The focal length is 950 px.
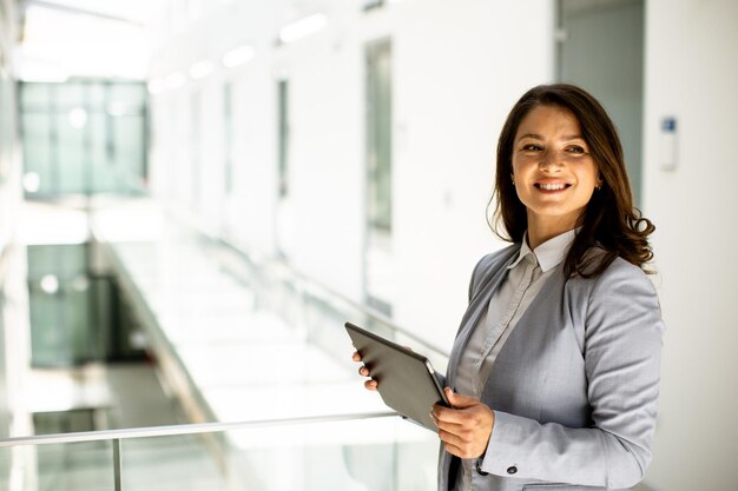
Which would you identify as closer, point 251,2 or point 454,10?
point 454,10

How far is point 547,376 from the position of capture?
76.0 inches

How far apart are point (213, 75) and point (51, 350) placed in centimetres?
1607

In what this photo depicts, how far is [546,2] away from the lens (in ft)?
23.0

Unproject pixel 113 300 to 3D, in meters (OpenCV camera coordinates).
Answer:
(-9.77, 2.12, 36.47)

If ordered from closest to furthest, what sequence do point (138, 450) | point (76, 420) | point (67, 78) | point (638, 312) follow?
point (638, 312) → point (138, 450) → point (76, 420) → point (67, 78)

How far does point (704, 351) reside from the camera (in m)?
5.25

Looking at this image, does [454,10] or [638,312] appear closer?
[638,312]

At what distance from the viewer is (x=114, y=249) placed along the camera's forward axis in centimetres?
2248

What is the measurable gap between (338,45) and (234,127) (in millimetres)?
8467

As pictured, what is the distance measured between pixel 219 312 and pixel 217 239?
61.0 inches

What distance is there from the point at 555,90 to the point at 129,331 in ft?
116

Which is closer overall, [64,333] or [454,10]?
[454,10]

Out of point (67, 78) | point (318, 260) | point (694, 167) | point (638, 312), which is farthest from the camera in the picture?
point (67, 78)

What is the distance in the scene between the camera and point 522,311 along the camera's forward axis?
210 centimetres

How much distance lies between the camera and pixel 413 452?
3.72 metres

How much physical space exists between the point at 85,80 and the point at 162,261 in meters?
25.7

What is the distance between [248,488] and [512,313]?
2.26m

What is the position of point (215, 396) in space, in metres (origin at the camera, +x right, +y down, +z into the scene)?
(-1.64, 1.60, 10.12)

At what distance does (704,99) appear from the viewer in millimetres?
5184

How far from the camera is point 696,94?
17.2ft

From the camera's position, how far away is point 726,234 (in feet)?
16.5

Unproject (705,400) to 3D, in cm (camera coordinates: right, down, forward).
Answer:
(185, 86, 524)
